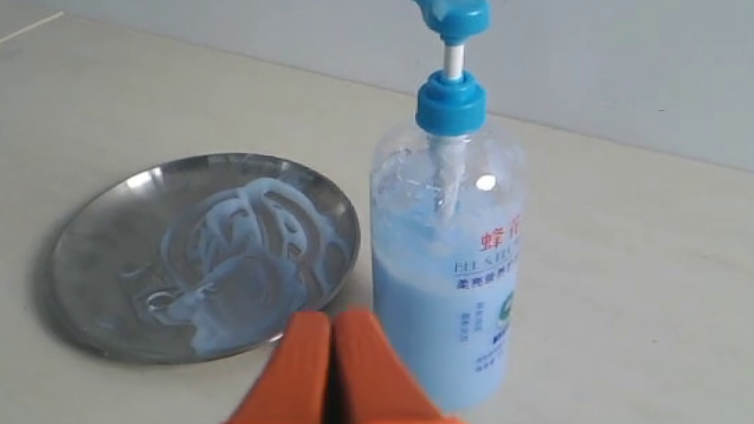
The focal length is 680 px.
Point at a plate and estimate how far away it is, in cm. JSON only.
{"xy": [118, 270], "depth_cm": 58.4}
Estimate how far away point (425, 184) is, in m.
0.369
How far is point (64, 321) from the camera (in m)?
0.529
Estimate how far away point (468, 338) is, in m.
0.407
